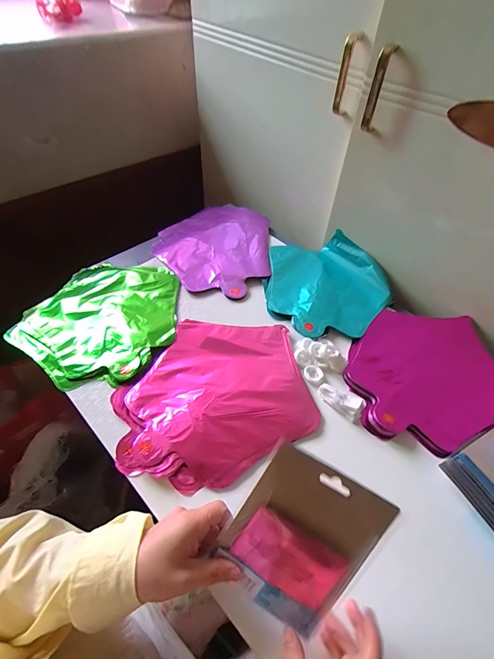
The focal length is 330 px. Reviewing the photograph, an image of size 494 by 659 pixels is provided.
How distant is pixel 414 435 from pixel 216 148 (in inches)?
38.72

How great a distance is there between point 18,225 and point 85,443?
63.4 centimetres

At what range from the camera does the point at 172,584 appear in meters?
0.281

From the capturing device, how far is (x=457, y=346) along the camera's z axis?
519 mm

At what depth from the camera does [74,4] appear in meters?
0.975

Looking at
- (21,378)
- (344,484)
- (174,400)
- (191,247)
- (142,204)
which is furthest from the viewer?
(142,204)

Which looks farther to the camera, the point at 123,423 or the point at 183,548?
the point at 123,423

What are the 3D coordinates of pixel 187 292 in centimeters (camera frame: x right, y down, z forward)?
(-10.5, -6.6, 58.7)

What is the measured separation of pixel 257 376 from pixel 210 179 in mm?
830

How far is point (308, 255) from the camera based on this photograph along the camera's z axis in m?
0.685

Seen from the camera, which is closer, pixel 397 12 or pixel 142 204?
pixel 397 12

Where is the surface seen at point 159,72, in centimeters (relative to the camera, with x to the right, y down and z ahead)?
(-24.9, -73.6, 94.4)

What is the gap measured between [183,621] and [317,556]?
25.9 cm

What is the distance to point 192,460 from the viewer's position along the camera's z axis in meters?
0.396

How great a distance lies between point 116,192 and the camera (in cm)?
102.2

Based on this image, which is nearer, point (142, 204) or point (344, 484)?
point (344, 484)

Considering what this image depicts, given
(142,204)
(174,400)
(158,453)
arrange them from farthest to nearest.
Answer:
(142,204) > (174,400) > (158,453)

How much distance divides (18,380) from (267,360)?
84.3 cm

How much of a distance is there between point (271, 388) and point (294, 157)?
1.104 meters

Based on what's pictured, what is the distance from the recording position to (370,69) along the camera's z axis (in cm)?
47.3

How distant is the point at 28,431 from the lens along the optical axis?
0.869 meters

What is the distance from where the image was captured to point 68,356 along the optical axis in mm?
486

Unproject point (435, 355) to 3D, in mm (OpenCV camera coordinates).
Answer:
(291, 40, 510)
